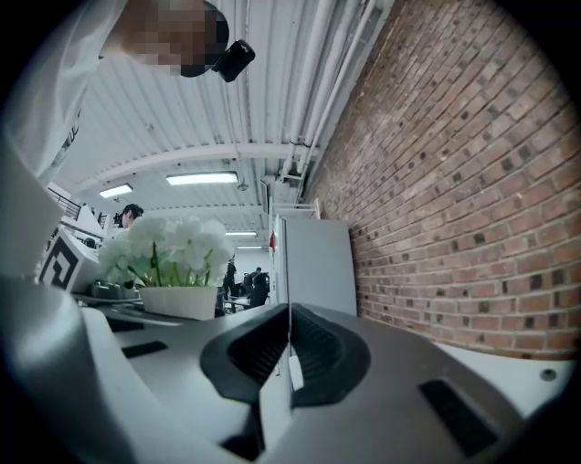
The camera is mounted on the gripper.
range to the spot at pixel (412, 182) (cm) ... 52
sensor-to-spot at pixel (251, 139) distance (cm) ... 175
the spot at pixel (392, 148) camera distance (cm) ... 61
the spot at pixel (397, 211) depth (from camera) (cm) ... 63
